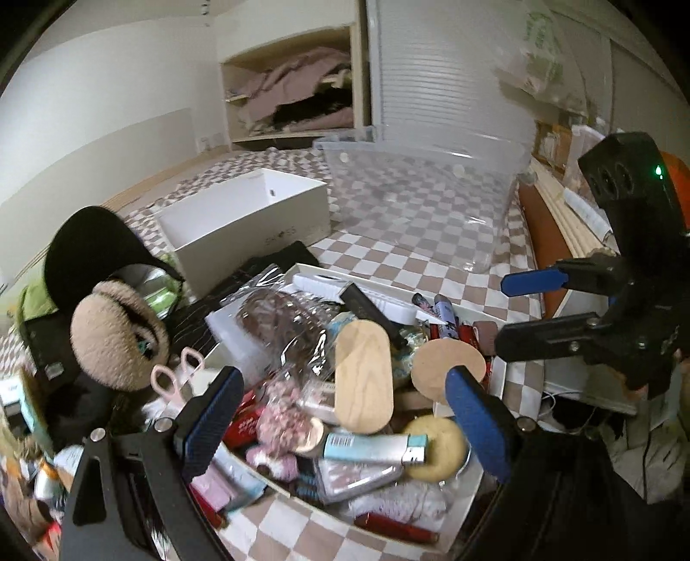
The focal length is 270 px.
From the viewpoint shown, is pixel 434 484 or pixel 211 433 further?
pixel 434 484

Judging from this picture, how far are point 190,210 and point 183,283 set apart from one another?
24.6 cm

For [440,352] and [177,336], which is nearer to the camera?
[440,352]

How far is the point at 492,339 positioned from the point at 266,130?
1420mm

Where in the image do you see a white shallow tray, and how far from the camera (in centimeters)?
(501, 374), 23.9 centimeters

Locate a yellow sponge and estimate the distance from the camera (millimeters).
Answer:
(435, 447), 177 millimeters

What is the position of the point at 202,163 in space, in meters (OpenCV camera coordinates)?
(-0.739, -0.697, 1.127)

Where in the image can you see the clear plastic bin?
[421,203]

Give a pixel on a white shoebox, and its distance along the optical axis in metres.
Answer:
[250,215], 0.393 metres

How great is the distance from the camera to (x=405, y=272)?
44.0cm

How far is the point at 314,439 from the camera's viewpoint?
0.19 m

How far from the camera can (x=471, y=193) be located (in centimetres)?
33.0

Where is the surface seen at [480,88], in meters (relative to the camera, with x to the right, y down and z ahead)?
(0.497, -0.748, 0.636)

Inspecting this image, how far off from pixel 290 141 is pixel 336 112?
0.28m

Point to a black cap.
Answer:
(86, 251)

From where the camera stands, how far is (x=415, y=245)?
0.47m

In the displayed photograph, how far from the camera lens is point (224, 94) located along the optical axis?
41.29 inches

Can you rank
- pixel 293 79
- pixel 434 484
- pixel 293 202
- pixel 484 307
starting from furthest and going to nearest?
pixel 293 79 > pixel 293 202 > pixel 484 307 > pixel 434 484

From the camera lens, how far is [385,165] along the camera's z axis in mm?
384

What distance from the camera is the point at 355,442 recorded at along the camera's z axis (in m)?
0.18

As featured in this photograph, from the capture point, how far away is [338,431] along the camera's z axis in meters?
0.20

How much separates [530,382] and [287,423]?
292 millimetres

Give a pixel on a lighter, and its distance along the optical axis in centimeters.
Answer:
[375, 447], 17.1 centimeters
